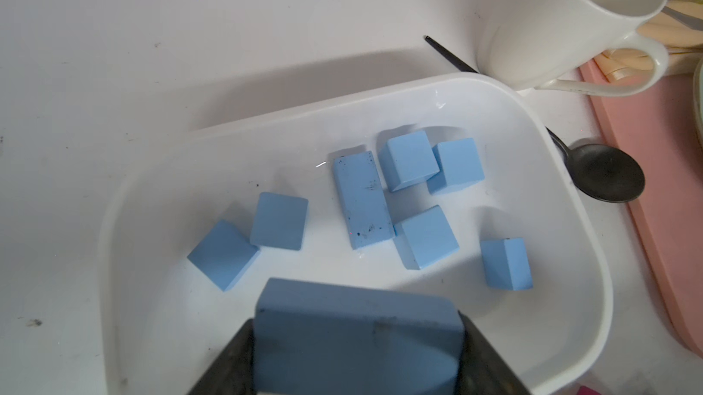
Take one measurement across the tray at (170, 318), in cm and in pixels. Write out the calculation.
True size ≈ 25.0 cm
Edge pixels: (99, 267), (592, 228)
Size in the image = √((592 - 99)² + (267 - 228)²) = 495 px
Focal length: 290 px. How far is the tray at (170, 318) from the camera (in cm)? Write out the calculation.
Distance = focal length · true size / size in the image = 290 · 25.0 / 495 = 14.6 cm
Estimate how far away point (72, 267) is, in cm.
18.0
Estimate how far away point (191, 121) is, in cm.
21.5
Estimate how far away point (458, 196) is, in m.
0.227
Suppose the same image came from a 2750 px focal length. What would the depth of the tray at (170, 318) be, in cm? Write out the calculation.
Distance = focal length · true size / size in the image = 2750 · 25.0 / 495 = 138.9 cm
